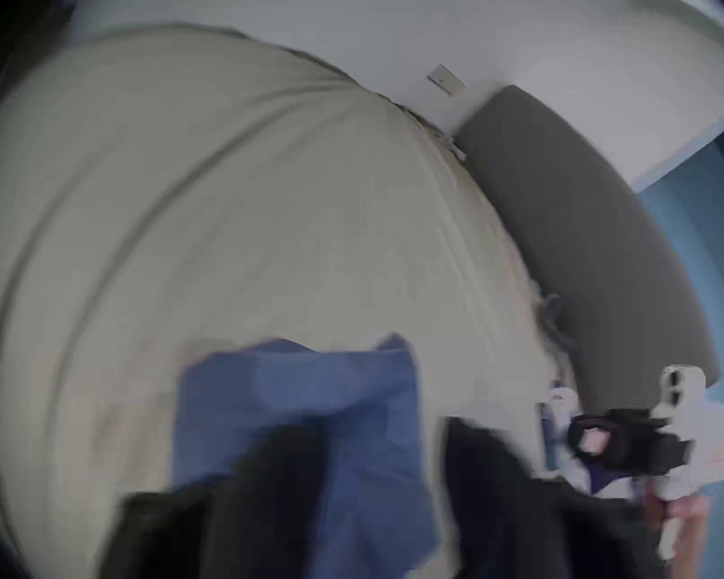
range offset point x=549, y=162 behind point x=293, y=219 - 0.426 metres
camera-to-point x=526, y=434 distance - 0.341 metres
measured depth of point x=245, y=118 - 0.360 metres
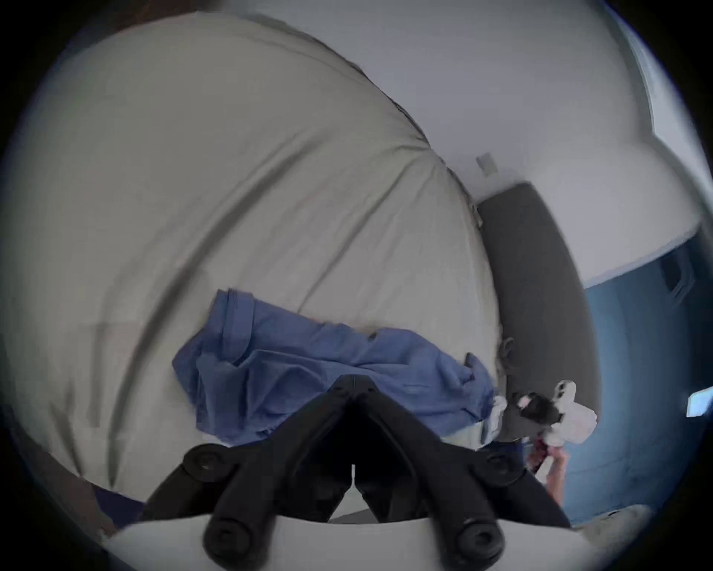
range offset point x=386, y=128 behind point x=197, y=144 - 0.413 metres
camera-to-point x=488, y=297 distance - 0.847 metres
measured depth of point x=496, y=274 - 1.034 metres
